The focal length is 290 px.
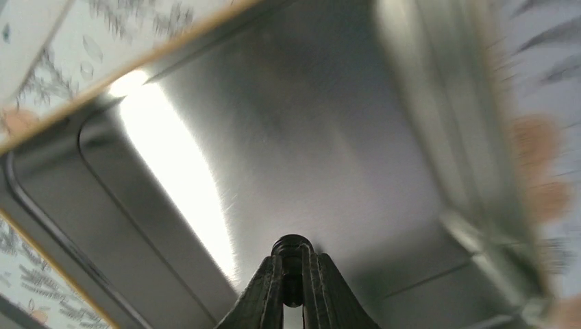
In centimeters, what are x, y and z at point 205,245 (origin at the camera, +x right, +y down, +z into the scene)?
(-5.2, 4.8, 17.8)

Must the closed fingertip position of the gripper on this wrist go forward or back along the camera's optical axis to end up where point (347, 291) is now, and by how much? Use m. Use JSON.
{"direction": "back", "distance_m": 0.027}

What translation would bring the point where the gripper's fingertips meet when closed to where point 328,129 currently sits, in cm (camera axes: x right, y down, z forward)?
(1.8, -5.4, 6.1)

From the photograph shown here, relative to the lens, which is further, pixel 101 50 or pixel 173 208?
pixel 173 208

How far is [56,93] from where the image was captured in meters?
0.15

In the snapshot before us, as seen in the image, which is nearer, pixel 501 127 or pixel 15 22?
pixel 15 22

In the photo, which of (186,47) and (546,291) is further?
(546,291)

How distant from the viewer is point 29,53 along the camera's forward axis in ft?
0.46

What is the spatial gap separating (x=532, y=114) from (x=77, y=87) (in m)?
0.24

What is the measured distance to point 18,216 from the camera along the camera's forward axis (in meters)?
0.17

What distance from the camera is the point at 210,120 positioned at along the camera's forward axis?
15.2cm

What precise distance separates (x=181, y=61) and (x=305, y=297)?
12.6 cm

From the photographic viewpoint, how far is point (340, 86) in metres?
0.15

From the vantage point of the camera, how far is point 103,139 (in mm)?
153

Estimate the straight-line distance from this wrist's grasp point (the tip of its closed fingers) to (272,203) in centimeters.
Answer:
7.7

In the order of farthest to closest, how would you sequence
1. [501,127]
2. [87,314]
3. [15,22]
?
[87,314]
[501,127]
[15,22]

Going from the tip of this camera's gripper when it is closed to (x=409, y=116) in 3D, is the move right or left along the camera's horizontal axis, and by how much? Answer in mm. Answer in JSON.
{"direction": "right", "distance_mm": 61}

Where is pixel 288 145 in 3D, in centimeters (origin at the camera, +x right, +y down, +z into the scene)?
(-0.2, -1.2, 15.8)

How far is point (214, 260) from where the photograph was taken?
0.18 meters

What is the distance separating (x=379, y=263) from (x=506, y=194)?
3.46 inches

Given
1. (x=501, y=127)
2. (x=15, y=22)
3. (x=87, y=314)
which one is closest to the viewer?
(x=15, y=22)

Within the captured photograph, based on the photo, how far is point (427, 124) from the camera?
15.8 cm

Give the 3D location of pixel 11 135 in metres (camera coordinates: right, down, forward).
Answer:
(-0.149, -0.017, 0.155)

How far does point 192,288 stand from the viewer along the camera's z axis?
0.619 ft

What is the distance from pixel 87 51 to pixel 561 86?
0.802ft

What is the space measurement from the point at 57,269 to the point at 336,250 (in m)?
0.17

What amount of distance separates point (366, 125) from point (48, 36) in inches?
6.35
